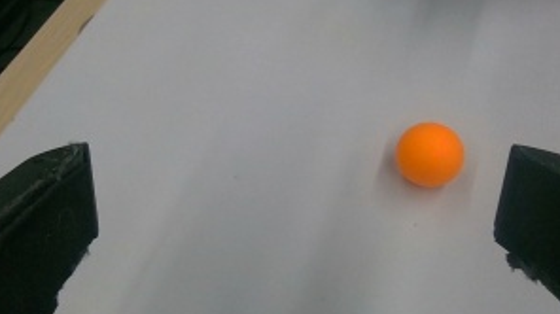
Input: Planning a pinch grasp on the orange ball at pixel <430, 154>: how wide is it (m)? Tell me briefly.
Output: Width-wise, the orange ball at pixel <430, 154> comes in at 0.038 metres.
